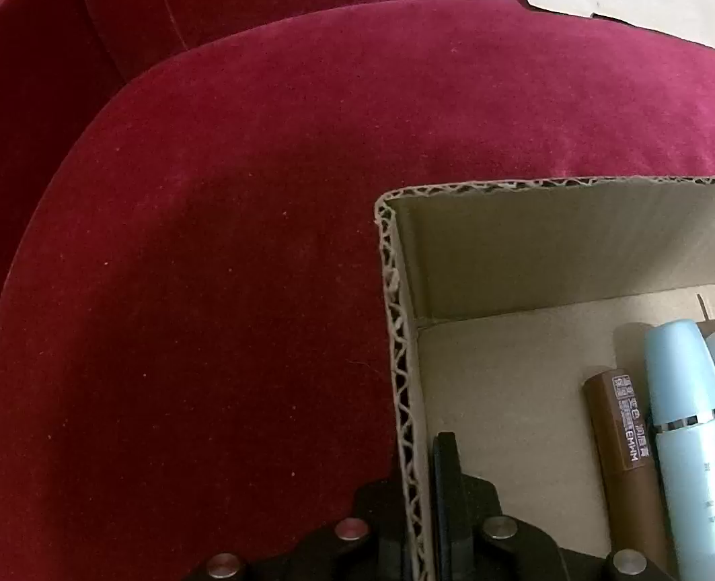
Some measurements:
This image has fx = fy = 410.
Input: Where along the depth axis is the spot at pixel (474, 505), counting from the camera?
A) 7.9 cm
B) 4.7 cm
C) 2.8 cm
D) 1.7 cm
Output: A
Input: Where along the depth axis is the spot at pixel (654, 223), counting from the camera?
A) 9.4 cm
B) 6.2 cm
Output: A
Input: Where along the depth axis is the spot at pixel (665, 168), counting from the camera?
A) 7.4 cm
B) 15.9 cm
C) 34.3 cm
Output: B
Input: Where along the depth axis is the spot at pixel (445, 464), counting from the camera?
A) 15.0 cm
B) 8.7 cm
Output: B
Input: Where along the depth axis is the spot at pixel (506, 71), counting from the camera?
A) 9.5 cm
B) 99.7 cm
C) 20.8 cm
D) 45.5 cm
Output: C
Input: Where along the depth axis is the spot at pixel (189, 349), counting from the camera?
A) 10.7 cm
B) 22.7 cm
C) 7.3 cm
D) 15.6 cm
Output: D
